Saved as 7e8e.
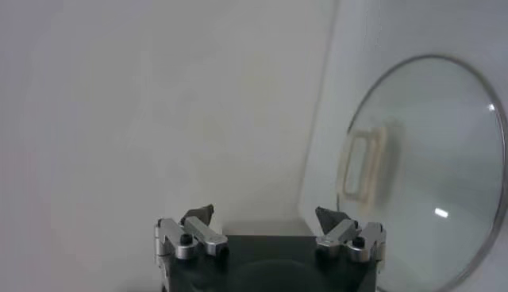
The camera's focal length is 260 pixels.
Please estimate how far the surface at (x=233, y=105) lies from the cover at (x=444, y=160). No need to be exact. About 0.47 metres apart.
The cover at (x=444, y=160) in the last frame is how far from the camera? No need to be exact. 0.25 metres from the camera.
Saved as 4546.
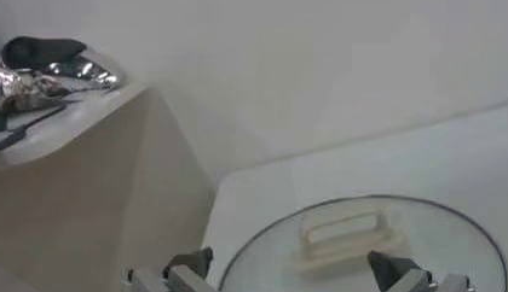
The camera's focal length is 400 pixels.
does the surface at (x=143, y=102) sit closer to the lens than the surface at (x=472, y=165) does no
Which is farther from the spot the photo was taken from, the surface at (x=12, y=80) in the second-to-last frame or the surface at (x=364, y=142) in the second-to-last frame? Probably the surface at (x=12, y=80) in the second-to-last frame.
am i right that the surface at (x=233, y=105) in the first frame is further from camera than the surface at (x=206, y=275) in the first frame yes
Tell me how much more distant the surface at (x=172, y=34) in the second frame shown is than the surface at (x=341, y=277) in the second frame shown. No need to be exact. Depth difference is 0.28 metres.
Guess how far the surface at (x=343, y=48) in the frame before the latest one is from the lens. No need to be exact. About 0.54 metres.
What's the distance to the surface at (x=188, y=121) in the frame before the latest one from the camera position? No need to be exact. Approximately 0.64 metres.
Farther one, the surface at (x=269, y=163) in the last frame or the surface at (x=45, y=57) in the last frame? The surface at (x=269, y=163) in the last frame is more distant.
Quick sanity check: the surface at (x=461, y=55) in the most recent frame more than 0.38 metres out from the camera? yes
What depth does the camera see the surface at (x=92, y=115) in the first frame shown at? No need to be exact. The surface at (x=92, y=115) in the first frame shown sits about 0.61 metres away.
